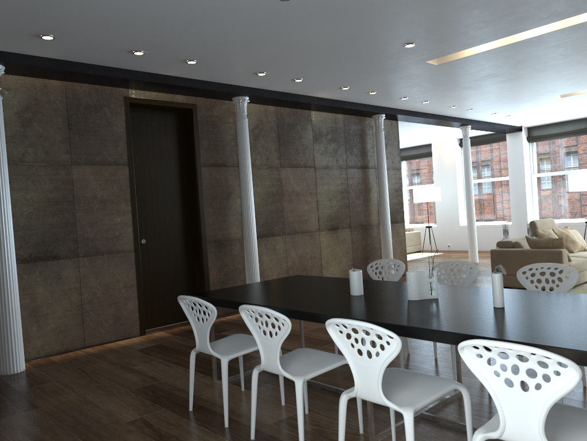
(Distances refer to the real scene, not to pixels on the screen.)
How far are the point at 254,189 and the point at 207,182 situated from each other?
788 millimetres

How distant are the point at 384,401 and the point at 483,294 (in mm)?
1275

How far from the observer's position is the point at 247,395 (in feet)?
12.3

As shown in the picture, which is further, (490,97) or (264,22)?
(490,97)

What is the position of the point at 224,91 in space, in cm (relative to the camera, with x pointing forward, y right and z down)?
(637, -86, -162)

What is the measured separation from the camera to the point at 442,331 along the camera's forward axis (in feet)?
7.75

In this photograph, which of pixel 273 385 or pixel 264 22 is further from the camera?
pixel 264 22

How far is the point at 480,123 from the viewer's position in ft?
35.4

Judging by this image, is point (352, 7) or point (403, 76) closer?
point (352, 7)

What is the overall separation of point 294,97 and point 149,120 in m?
2.04

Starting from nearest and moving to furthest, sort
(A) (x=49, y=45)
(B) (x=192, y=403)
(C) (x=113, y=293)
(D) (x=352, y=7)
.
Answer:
(B) (x=192, y=403) < (D) (x=352, y=7) < (A) (x=49, y=45) < (C) (x=113, y=293)

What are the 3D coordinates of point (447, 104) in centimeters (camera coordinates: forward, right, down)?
(877, 267, -199)

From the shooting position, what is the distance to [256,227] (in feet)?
23.6

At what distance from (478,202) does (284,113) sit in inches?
307

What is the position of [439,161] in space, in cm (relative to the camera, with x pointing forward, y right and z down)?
(1385, 399, -162)

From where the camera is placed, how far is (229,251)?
6.86 m

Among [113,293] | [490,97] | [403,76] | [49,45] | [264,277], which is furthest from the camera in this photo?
[490,97]

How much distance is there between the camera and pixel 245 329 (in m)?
5.96

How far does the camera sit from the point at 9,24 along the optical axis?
13.5ft

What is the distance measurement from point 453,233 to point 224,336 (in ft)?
31.3

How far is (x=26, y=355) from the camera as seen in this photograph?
203 inches

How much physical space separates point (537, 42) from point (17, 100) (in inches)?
218

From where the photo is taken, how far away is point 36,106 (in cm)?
529
